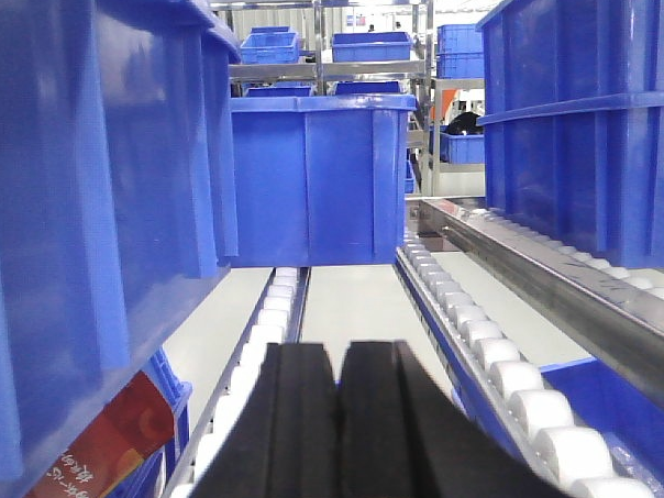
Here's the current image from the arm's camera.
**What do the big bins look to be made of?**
Blue plastic

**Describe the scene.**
Blue bins stand around and on a rack fitted with rows of white rollers, seen from low down. Dark gripper fingers reach in from the bottom edge, and a red item with pale writing is at the lower left. Metal shelves holding more blue containers are in the background.

**Would you say the spot at (292, 191) is behind the spot at (76, 284), depth-wise, from the camera's view? Format: JSON**
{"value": true}

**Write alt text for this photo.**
A dark gripper points along white roller tracks toward a blue bin, with more blue bins on both sides and on shelves behind.

**How far is the blue bin at (89, 150) from me, looking through this camera, in inches? Format: JSON**
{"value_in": 7.7}

